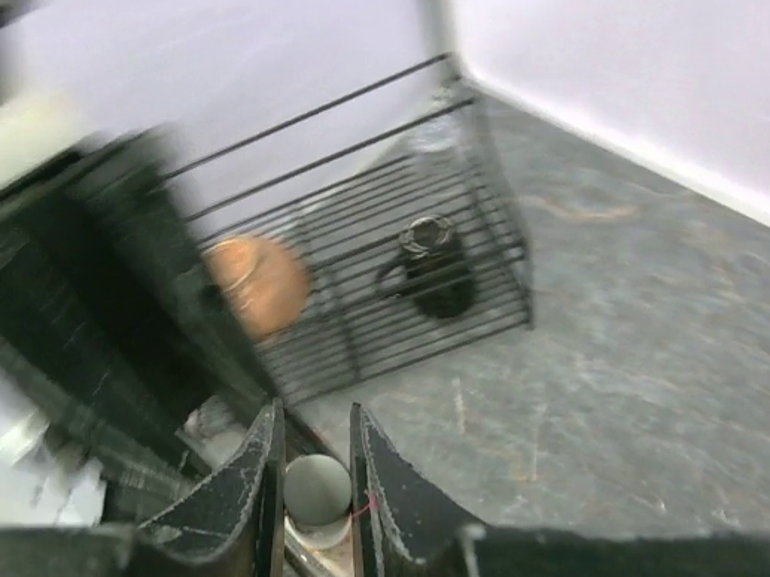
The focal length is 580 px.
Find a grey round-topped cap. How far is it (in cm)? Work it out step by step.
Location: (316, 479)
Endpoints: (317, 455), (317, 527)
Size in pixels = 527 − 455 = 72 px
True size ≈ 1.5 cm
Distance = focal length × true size / size in pixels = 580 × 1.5 / 72 = 12.1 cm
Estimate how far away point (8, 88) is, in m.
0.133
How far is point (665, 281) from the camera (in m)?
0.658
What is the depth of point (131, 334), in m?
0.173
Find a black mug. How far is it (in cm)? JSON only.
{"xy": [431, 255], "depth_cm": 62.8}
